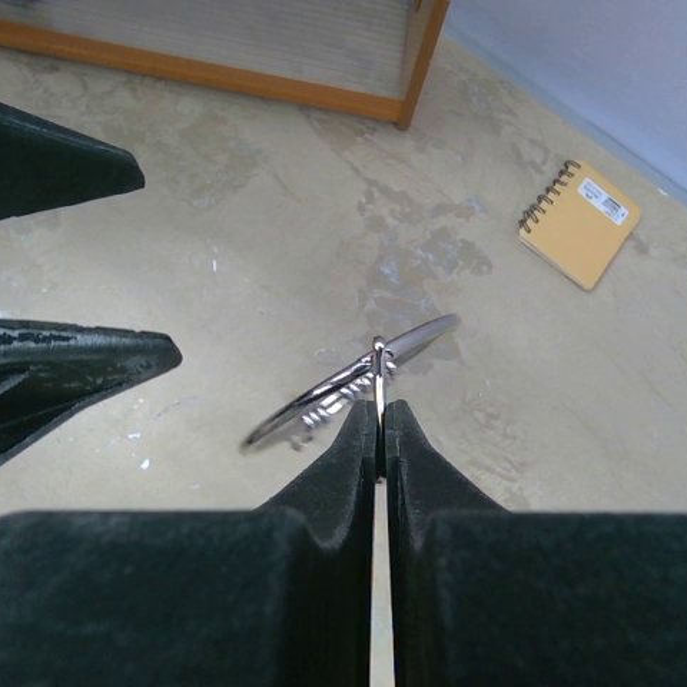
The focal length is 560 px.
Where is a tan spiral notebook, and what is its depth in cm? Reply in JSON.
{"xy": [581, 221], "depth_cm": 49.8}
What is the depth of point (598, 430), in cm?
45.7
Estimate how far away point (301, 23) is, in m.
0.515
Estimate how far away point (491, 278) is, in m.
0.478
